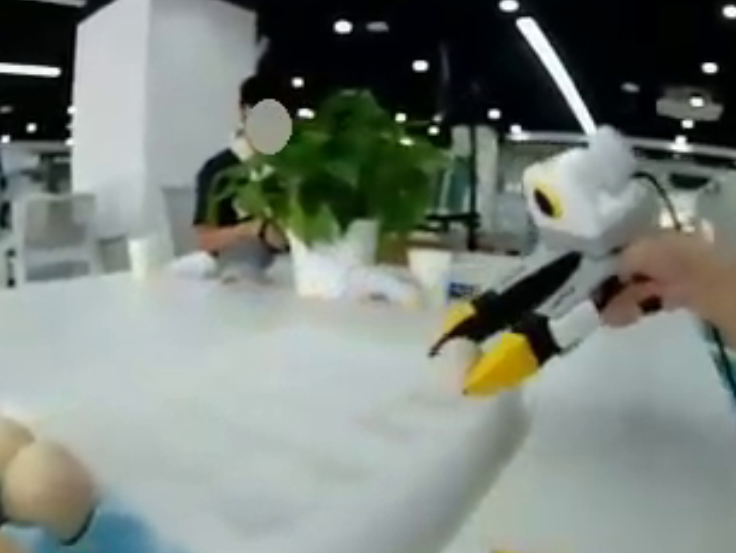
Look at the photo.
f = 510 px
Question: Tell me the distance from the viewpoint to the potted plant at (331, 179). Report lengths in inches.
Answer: 29.3 in

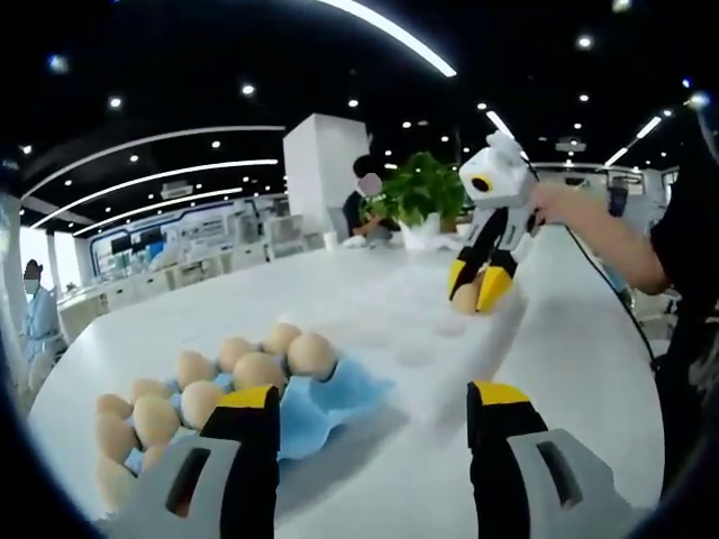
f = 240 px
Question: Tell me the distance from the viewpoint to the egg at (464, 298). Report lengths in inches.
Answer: 9.7 in

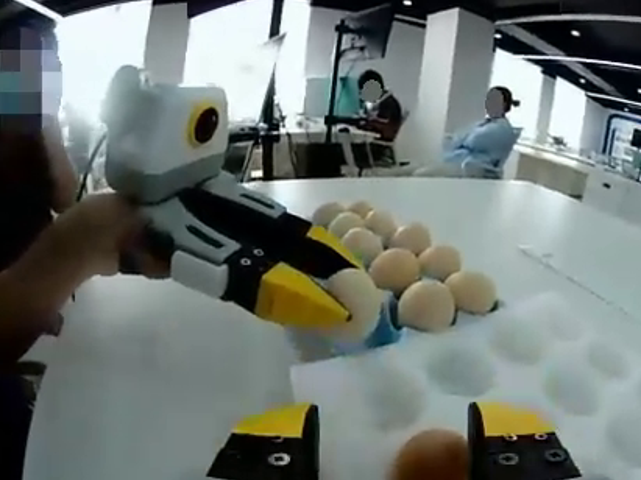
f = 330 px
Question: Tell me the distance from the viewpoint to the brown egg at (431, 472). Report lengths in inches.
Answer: 3.8 in

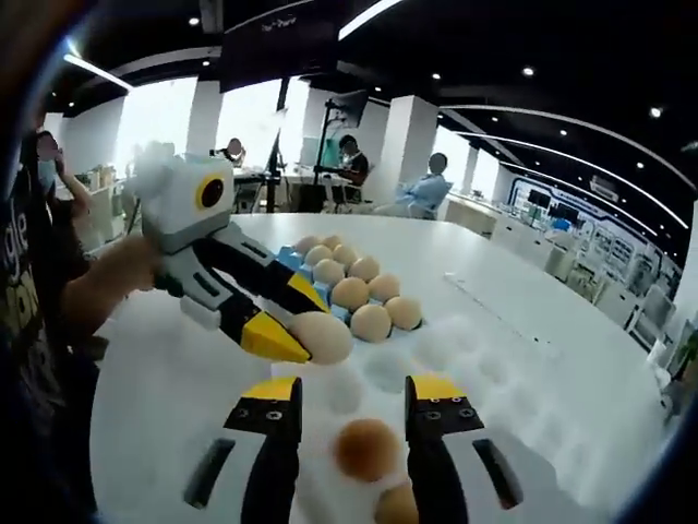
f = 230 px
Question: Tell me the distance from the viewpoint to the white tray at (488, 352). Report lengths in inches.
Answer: 8.5 in

